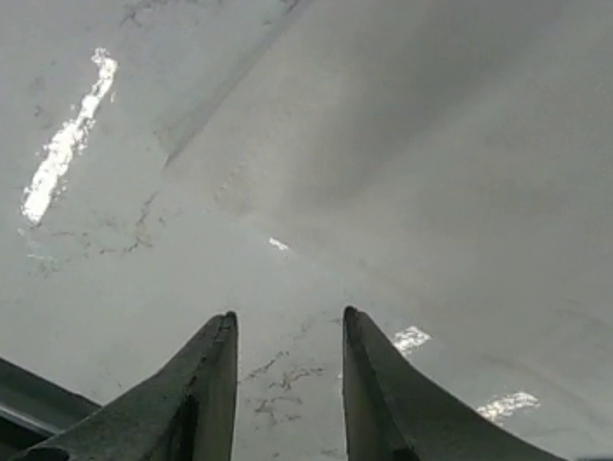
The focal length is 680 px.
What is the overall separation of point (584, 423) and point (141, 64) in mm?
175

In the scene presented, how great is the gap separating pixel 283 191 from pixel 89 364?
0.125 metres

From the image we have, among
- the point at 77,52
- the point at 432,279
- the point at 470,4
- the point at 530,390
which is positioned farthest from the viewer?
the point at 530,390

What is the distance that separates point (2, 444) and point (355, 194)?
0.718 feet

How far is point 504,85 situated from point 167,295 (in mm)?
122

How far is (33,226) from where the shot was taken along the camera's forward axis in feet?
0.658

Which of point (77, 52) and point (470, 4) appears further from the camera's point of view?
point (77, 52)

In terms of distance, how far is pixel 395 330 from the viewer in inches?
8.01

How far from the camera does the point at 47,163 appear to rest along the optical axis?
181mm

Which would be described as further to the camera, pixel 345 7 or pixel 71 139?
pixel 71 139

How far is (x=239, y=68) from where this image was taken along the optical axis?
0.490 feet

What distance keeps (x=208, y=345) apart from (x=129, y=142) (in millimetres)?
72

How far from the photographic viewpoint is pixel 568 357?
198 mm

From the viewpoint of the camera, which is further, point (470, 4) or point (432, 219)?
point (432, 219)

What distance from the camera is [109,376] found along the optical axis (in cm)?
25.6

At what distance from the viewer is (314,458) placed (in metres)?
0.271

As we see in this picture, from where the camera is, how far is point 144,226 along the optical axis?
191 mm

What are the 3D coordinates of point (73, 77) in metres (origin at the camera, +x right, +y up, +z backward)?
(-0.055, 0.036, -0.159)

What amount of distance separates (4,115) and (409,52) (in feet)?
0.338

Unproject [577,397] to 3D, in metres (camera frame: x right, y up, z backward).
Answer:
(0.084, -0.052, -0.210)

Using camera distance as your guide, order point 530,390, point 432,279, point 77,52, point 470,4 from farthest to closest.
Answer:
point 530,390 > point 432,279 > point 77,52 > point 470,4

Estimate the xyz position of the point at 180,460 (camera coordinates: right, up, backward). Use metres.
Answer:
(-0.015, -0.027, -0.080)

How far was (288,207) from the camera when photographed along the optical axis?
17.6cm
